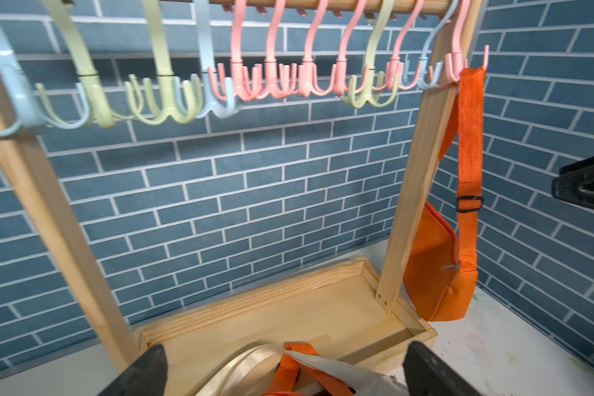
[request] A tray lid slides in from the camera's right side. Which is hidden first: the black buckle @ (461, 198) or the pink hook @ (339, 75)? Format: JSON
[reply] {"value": "the black buckle"}
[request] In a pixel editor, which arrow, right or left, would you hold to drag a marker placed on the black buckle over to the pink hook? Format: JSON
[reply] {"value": "left"}
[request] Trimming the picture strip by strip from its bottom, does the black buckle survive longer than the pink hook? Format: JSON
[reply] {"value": "no"}
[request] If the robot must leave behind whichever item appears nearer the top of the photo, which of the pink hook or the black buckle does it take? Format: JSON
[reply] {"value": "the black buckle"}
